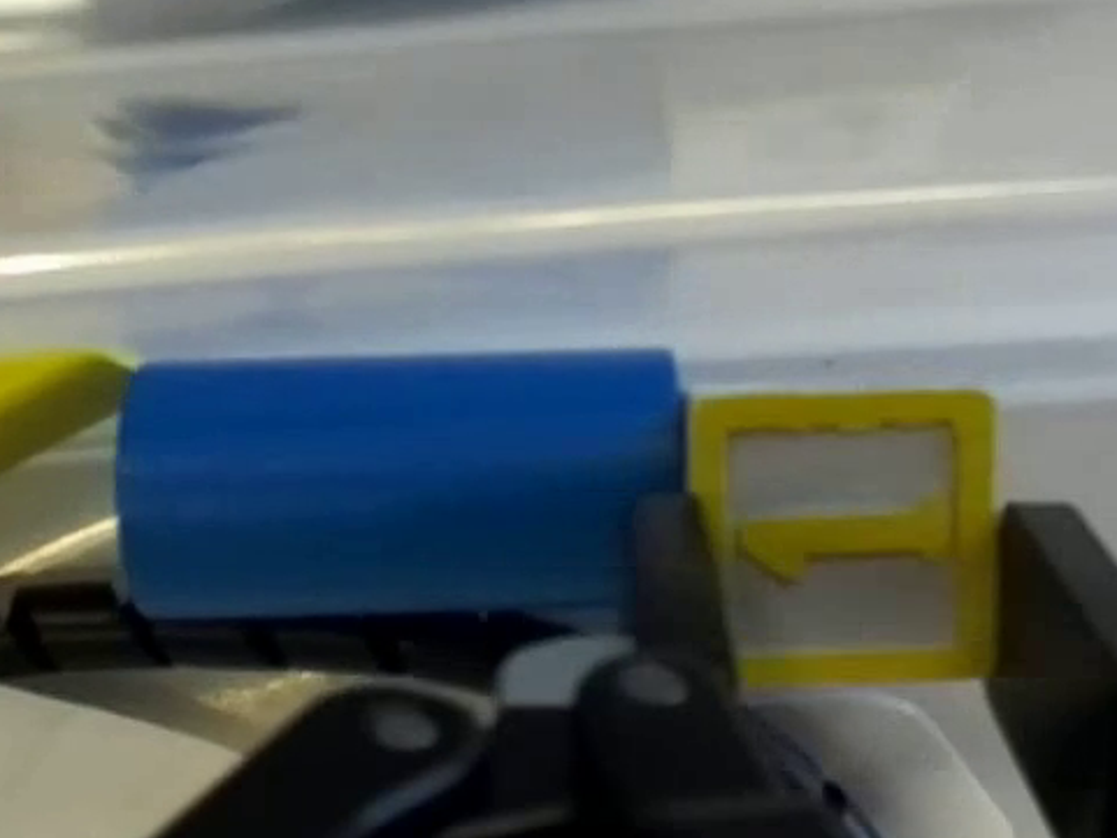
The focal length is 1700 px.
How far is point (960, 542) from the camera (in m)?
0.164
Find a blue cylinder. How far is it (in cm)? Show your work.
Location: (386, 486)
Endpoints: (116, 492), (680, 478)
Span in the image = √((680 - 116)² + (492 - 478)²) = 564 px
Actual span ≈ 5.9 cm
Depth = focal length × actual span / span in the image = 1700 × 5.9 / 564 = 17.8 cm
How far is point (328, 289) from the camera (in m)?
0.211
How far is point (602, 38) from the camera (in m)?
0.209
